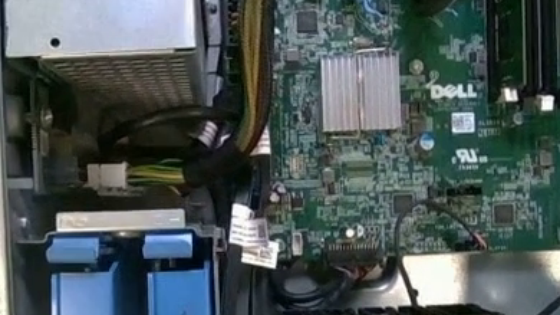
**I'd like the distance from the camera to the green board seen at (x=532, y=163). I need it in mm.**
It's 326 millimetres away.

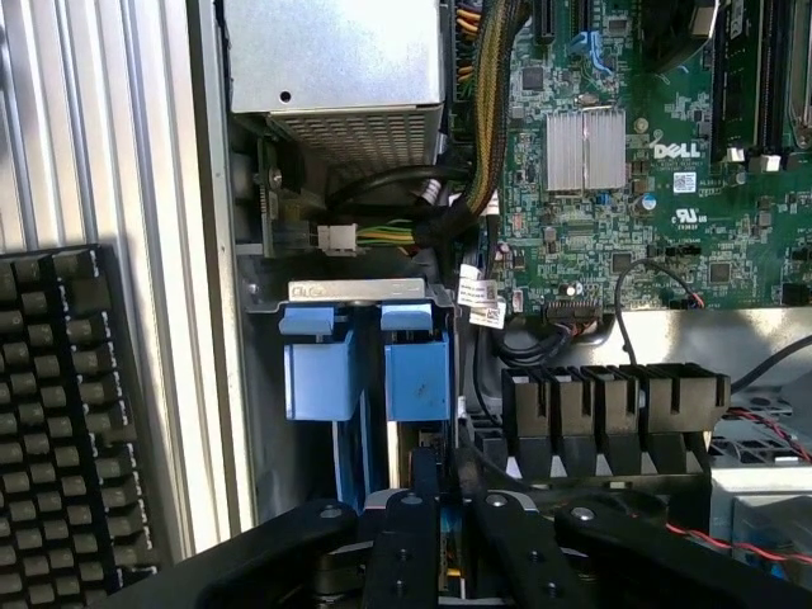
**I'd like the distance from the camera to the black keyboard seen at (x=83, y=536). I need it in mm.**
It's 315 millimetres away.

